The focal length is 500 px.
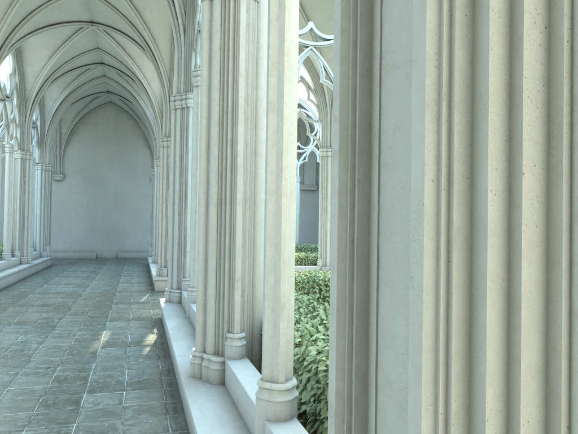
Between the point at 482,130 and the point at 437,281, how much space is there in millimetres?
275

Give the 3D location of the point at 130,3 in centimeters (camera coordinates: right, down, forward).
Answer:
(-383, -517, 1212)

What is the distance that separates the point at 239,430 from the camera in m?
3.40

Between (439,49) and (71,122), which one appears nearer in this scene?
(439,49)

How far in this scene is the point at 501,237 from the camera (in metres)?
0.85

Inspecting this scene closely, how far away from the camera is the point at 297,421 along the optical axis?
2982 mm

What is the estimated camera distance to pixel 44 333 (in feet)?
25.7

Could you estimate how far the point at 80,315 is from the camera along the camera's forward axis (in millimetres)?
9419

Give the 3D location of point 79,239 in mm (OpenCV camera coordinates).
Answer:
(-10267, 1122, 24574)

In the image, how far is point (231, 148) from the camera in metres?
4.45

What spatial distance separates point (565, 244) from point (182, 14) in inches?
362

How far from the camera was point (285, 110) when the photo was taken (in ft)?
9.96

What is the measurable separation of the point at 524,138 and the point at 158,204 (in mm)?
17675

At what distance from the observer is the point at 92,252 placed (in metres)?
24.7

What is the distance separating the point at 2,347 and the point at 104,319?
223cm

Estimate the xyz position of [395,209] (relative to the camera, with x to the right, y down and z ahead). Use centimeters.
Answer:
(25, -2, 116)

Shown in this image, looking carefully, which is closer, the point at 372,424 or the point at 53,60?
the point at 372,424

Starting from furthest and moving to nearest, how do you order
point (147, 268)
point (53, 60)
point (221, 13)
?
point (147, 268) > point (53, 60) > point (221, 13)

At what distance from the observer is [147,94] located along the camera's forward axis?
58.4 feet

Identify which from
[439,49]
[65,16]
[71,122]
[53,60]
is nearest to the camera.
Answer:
[439,49]

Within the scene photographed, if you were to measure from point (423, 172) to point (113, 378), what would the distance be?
5.56 meters

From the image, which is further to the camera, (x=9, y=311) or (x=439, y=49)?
(x=9, y=311)

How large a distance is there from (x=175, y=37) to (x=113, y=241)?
58.6 ft
